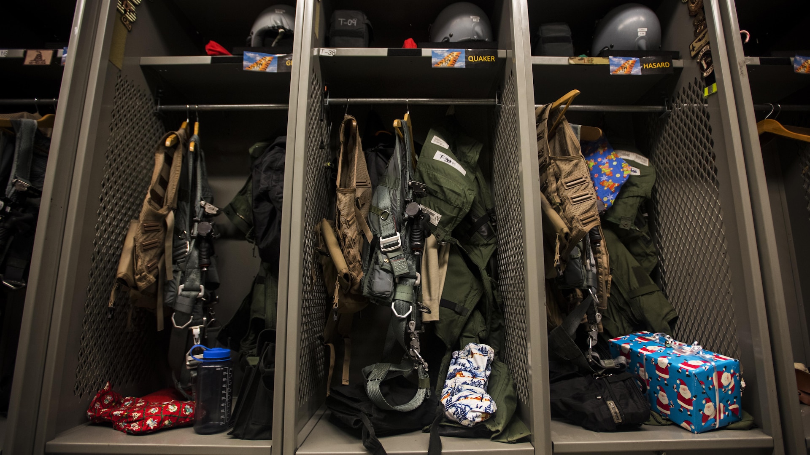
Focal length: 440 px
- Estimate the distance that separates the metal hanging rod located at (624, 108) and the black duffel bag located at (382, 419). (Unit: cm) Roughly is fine. Leave out the unit.
= 123
- From the camera, how far is the black duffel bag located at (382, 419)? (Unit: cm) Roughly is fine. Leave out the unit.
= 112
- Out of the metal hanging rod located at (624, 108) and the black backpack located at (598, 398), which one is the farther away?
= metal hanging rod
